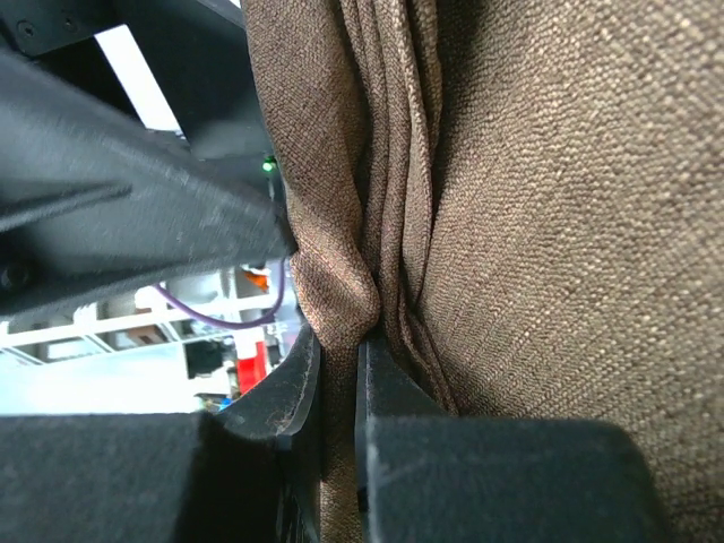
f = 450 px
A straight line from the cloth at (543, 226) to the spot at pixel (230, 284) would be 211.4 centimeters long.
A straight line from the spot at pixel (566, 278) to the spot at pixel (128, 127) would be 8.7 centimeters long.
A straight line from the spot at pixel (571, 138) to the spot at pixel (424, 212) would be 4.6 centimeters long.
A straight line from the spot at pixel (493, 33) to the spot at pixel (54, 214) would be 9.6 centimeters long.
